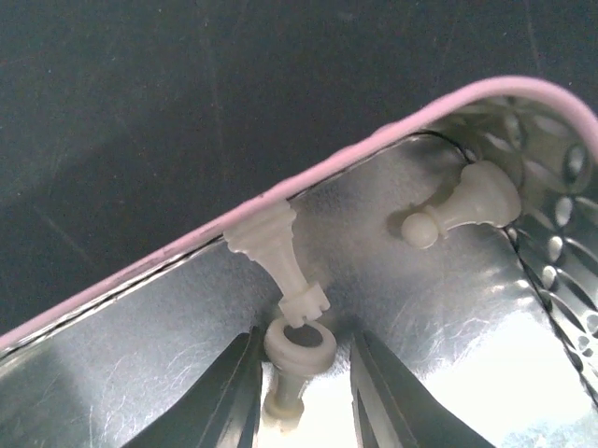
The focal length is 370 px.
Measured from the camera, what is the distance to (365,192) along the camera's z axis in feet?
0.314

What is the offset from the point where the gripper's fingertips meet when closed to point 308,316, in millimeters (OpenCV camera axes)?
(0, -12, -11)

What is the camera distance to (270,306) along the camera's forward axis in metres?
0.100

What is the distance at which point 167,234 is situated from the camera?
10.4 centimetres

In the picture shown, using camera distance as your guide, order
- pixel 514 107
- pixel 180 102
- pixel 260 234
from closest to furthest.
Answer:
1. pixel 514 107
2. pixel 260 234
3. pixel 180 102

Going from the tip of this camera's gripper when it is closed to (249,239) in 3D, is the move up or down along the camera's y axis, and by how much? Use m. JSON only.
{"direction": "up", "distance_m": 0.030}

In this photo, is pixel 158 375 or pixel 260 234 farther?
pixel 158 375

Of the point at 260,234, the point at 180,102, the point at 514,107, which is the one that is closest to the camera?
the point at 514,107

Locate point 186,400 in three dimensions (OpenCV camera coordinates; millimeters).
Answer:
(-18, 29, 59)

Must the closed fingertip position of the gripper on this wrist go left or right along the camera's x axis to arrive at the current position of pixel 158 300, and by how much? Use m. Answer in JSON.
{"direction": "left", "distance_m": 0.042}

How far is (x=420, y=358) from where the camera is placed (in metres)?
0.098

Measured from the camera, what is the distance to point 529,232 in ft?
0.263

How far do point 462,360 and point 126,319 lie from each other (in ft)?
0.308

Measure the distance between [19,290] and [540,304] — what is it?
148mm

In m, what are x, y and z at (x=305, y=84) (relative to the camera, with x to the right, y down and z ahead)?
(0.003, -0.038, 0.098)

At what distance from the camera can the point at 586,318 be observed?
76 millimetres

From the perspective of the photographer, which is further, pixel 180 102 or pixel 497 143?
pixel 180 102

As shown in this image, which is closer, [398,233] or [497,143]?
[497,143]

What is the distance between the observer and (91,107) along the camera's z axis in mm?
104

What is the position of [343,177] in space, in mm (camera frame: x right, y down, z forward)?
(13, -12, 96)

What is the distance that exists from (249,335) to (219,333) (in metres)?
0.019

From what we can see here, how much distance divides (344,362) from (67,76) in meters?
0.113

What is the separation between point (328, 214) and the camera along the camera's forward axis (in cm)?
9.7

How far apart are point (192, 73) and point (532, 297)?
0.354 ft

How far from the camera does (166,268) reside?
0.102 m

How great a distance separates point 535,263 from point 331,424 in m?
0.068

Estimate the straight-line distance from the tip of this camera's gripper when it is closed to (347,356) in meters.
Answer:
0.012
